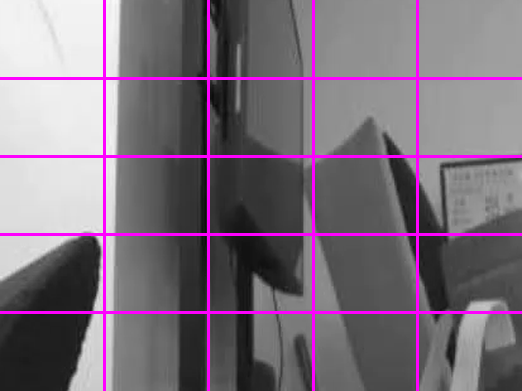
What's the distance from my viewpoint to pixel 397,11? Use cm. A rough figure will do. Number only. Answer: 312
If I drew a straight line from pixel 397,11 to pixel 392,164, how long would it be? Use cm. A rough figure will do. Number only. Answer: 145
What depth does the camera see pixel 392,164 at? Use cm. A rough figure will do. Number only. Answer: 185
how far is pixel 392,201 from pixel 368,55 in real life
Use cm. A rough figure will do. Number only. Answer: 147
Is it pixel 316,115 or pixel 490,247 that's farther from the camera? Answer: pixel 316,115
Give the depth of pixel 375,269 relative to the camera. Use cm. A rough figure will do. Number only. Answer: 189
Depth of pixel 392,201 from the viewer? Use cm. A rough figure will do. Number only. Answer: 176
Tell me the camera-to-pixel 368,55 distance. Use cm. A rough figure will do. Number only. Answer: 312
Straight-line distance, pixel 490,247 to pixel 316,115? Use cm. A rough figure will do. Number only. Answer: 282
